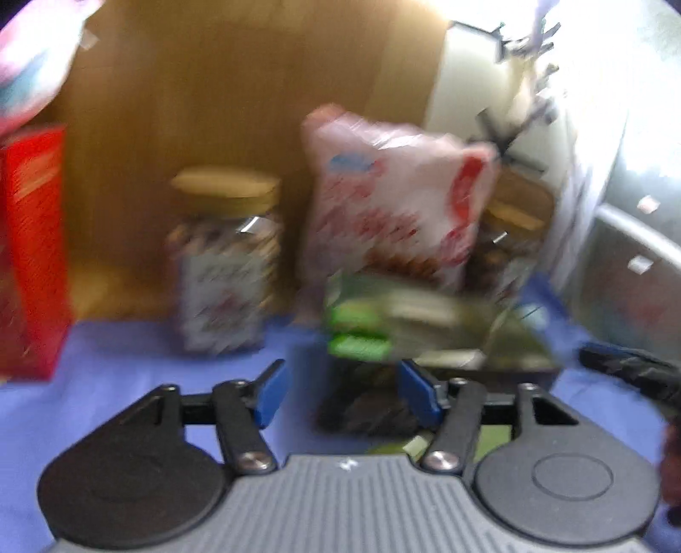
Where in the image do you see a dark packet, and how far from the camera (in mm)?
(366,409), 210 mm

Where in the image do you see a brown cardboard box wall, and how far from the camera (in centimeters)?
[238, 85], 23.8 centimeters

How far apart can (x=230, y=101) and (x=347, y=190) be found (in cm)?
14.5

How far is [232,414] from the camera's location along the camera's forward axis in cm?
7.8

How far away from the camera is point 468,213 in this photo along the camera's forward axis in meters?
0.349

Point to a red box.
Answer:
(34, 251)

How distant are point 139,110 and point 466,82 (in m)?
0.389

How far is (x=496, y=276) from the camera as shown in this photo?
0.383m

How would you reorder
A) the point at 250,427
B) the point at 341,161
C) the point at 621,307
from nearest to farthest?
the point at 250,427
the point at 341,161
the point at 621,307

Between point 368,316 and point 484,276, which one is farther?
point 484,276

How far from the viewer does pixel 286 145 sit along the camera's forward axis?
0.289 m

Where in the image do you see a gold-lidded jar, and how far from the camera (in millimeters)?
(228,260), 232 millimeters

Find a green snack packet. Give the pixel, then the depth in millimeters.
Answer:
(404, 323), 238 millimeters

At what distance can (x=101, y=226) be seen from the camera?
24.0cm

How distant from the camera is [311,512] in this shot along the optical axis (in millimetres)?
44

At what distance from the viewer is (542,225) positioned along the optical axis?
0.537 m

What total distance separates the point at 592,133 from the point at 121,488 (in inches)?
30.54

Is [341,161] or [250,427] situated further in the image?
[341,161]

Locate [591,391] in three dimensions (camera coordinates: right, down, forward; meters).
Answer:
(0.333, 0.139, 0.322)

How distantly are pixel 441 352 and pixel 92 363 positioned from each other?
0.287 metres

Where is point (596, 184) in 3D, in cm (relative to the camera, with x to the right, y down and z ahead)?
(50.1, -21.6, 46.9)

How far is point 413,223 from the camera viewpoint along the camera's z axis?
311 millimetres
